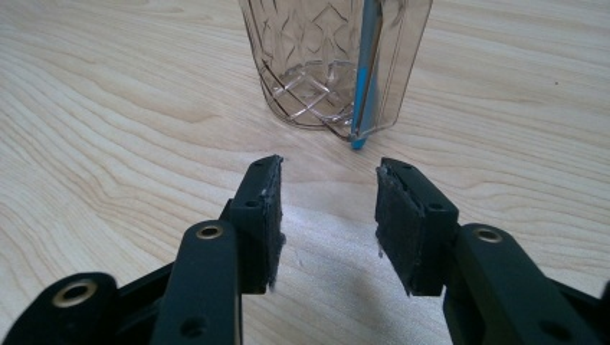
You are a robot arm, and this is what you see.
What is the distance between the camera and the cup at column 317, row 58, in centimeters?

Maybe 14.2 centimeters.

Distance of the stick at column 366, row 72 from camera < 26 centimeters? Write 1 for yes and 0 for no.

1

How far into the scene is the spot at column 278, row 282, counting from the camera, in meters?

Maybe 0.126 meters.

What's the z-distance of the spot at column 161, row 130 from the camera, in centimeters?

About 19.0 centimeters.

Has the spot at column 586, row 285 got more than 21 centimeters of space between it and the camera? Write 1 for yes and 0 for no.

0

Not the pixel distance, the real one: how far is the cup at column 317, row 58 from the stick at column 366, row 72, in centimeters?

approx 3.3 centimeters

